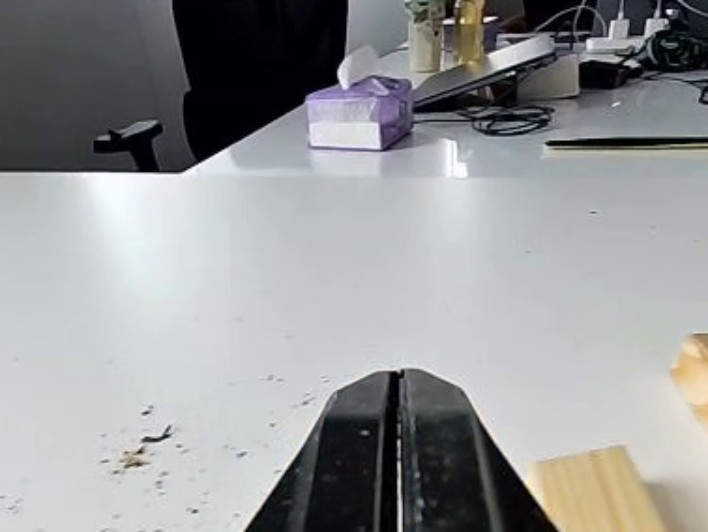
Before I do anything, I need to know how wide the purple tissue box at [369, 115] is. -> approx. 7.6 centimetres
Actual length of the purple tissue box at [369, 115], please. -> approx. 12.6 centimetres
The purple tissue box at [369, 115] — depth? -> approx. 65.2 centimetres
